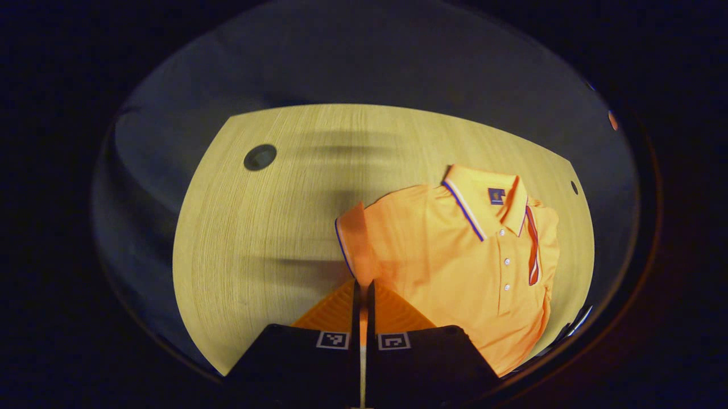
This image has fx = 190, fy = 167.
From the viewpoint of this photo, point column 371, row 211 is 0.219 metres away.
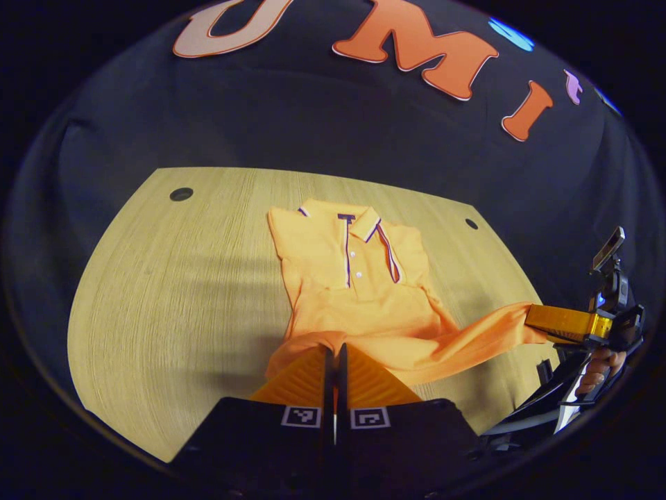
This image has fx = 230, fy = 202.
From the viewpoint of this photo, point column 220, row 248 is 0.341 metres away.
